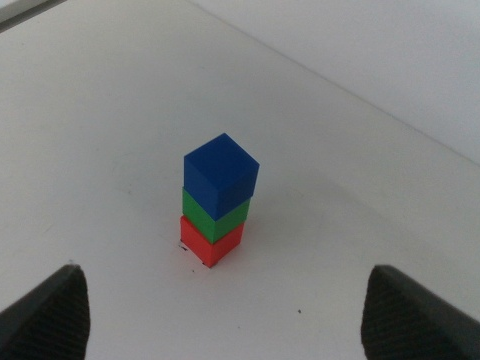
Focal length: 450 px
the blue cube at (x=220, y=168)_width: 0.065 metres
the blue cube at (x=220, y=168) depth from viewpoint: 0.398 metres
